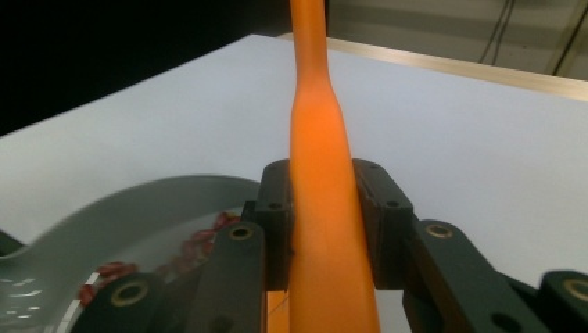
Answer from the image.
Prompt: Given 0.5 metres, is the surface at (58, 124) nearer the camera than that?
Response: Yes.

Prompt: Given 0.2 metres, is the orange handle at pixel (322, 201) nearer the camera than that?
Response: Yes.

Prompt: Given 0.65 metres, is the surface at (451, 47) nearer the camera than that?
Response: No.

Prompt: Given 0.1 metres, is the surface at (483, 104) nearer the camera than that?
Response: No.

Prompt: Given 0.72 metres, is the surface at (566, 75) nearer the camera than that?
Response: No.

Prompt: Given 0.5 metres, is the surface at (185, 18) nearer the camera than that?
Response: No.

